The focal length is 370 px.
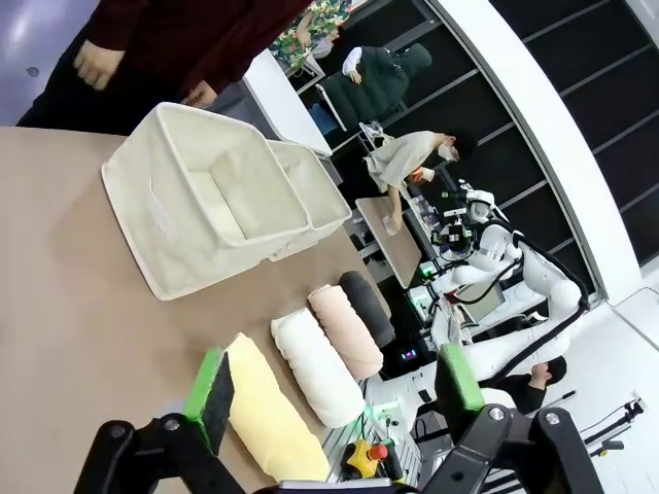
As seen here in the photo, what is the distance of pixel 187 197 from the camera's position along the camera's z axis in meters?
0.402

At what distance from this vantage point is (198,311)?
497 mm

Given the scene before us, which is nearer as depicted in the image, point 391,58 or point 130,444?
point 130,444

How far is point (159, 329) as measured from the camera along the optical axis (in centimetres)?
42.2

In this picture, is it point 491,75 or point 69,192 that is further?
point 491,75

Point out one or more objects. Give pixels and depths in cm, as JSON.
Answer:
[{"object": "yellow towel", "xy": [270, 413], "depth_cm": 43.3}]

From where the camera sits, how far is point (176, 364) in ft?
1.371

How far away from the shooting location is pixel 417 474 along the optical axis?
1116 millimetres

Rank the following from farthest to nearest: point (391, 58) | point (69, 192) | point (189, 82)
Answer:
1. point (391, 58)
2. point (189, 82)
3. point (69, 192)

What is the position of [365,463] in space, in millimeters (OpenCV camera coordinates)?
(87, 508, 799)

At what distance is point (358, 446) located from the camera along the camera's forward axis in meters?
0.837

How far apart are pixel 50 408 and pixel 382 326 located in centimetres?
77.0

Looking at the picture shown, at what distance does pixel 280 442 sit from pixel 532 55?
515.6 centimetres

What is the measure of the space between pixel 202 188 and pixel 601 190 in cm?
485.8

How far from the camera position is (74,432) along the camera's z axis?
0.857 ft

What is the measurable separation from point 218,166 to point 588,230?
473.9 centimetres

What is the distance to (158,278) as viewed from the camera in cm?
44.3

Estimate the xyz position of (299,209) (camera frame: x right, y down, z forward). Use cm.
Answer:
(-5.2, -7.7, 65.5)
